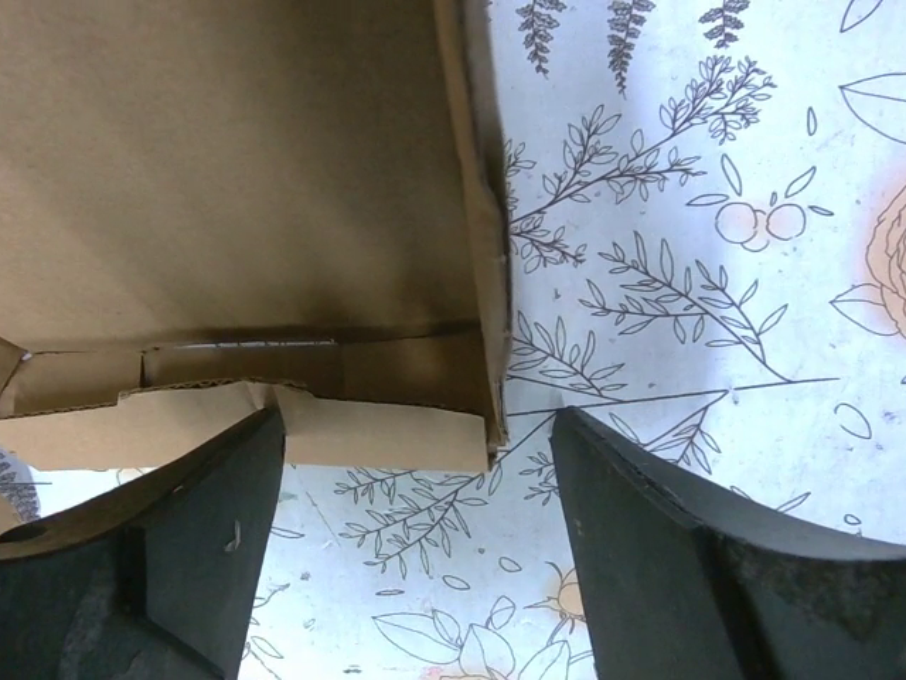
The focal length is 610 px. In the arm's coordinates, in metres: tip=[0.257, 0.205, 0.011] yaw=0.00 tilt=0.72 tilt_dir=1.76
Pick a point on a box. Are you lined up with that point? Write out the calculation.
Box: at (157, 227)
Where the gripper would land if lowered straight down: (417, 422)
Error right in the image: about -0.045 m
Error up in the image: about 0.046 m
Image right, in the arm's axes = (cos(yaw), sin(yaw)) = (cos(0.00), sin(0.00)) = (1.000, 0.000)
Image up, in the arm's axes = (-sin(yaw), cos(yaw)) = (0.000, 1.000)
Move = error right * image right + error up * image up = -0.045 * (1.000, 0.000) + 0.046 * (0.000, 1.000) = (-0.045, 0.046) m
New position = tip + move = (0.257, 0.205) + (-0.045, 0.046) = (0.212, 0.251) m
Length of the move = sqrt((-0.045)^2 + 0.046^2) = 0.064 m
Lined up (within 0.02 m)? 0.064 >= 0.02, so no
